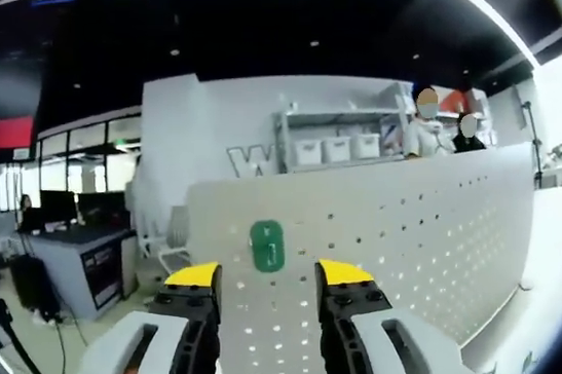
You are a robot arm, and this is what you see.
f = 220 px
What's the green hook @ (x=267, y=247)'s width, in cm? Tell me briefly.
Maybe 2.7 cm.
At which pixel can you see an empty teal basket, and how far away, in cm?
I don't see the empty teal basket anywhere in the frame.
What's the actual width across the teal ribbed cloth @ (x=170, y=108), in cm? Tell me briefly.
I don't see the teal ribbed cloth anywhere in the frame.
